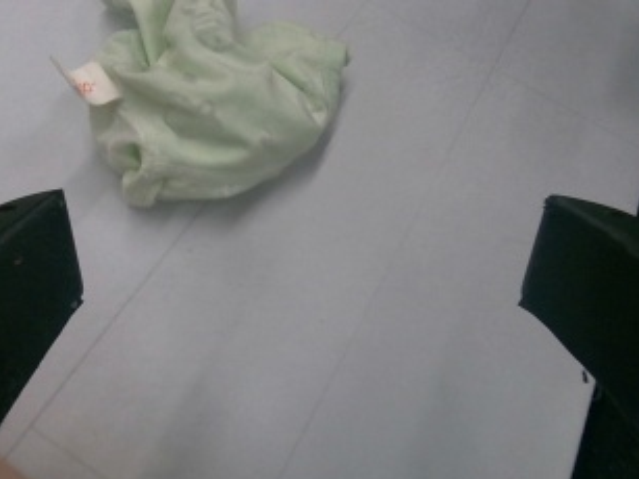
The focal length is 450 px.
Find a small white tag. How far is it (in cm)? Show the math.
Pixel: (86, 82)
Edges: (73, 88), (101, 66)
Size in pixels = √((101 − 73)² + (88 − 66)²) = 36 px
Physical size ≈ 1.6 cm
Distance = focal length × physical size / size in pixels = 450 × 1.6 / 36 = 20.0 cm
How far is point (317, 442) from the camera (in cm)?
18.2
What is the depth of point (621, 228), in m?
0.073
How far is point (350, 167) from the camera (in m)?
0.239
